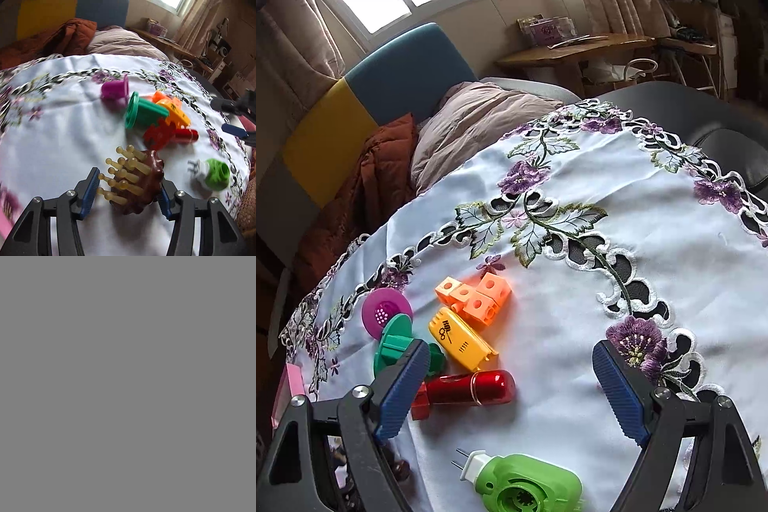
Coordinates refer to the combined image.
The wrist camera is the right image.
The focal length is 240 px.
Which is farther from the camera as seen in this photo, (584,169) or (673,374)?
(584,169)

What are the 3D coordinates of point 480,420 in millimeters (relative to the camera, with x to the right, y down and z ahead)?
(-25, 126, 154)

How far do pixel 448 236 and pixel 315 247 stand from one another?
61.8cm

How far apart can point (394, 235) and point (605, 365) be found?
0.333 meters

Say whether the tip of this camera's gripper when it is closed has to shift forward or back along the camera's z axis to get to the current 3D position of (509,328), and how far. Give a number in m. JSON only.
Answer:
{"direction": "forward", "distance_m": 0.065}

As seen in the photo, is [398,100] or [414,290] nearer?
[414,290]

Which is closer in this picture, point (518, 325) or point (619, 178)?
point (518, 325)

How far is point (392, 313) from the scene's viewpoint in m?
0.224

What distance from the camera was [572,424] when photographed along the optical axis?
0.129 meters

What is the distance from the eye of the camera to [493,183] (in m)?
0.301

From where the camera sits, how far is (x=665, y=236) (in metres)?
0.176

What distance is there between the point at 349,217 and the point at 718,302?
0.720 meters

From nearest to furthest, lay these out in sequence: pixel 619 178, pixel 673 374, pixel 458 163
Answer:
1. pixel 673 374
2. pixel 619 178
3. pixel 458 163

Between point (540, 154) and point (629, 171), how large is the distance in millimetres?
121

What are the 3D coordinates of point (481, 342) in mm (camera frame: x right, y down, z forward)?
(-22, 62, 166)

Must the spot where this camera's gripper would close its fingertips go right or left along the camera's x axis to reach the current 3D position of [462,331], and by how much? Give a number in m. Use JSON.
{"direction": "left", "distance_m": 0.038}

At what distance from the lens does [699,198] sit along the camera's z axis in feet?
0.586

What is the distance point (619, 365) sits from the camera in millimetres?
84

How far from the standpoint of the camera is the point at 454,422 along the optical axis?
158 mm

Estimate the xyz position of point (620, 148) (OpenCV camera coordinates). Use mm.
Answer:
(131, -134, 253)

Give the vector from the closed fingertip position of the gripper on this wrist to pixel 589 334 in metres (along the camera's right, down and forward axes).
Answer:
(0.055, 0.009, 0.036)

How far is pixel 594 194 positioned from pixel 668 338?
0.504 ft

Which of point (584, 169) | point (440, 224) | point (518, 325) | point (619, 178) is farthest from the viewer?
point (440, 224)

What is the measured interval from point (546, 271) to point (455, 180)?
0.218 metres

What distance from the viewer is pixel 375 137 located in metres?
0.532

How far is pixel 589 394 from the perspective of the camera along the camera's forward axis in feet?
0.451

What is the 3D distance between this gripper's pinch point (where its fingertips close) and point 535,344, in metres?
0.055
